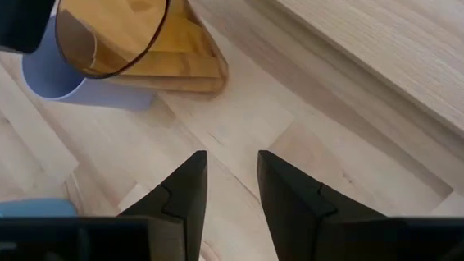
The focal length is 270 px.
The forward distance from the fingertips along the gripper's axis to the blue cup at pixel x=37, y=207 is 144 millimeters.
Centering the tool tip on the blue cup at pixel x=37, y=207 calls for a sideways translation of 204 millimeters to the left.
